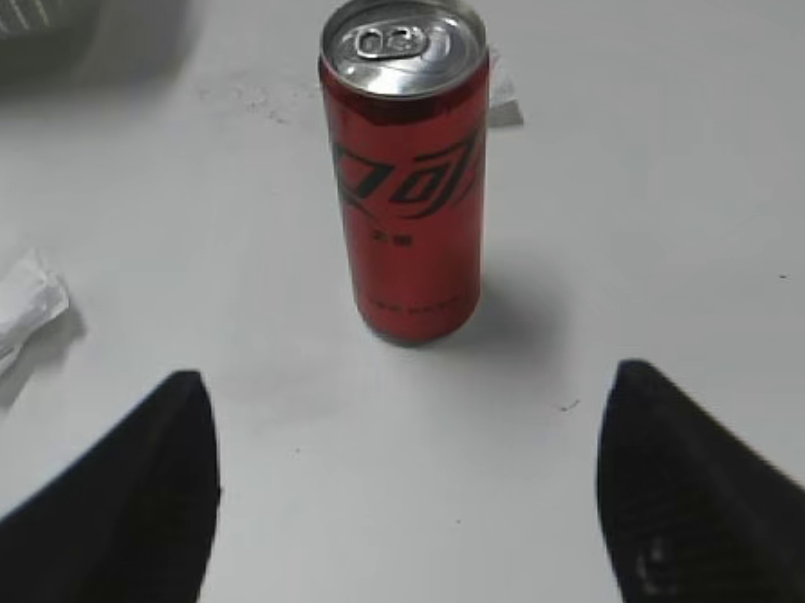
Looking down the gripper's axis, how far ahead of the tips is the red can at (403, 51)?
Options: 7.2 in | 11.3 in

7.2 in

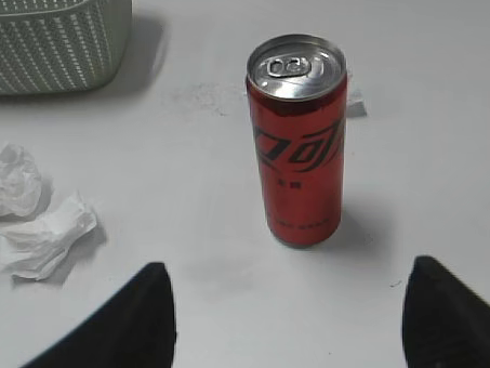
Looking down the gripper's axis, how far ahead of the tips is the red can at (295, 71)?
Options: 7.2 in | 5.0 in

7.2 in

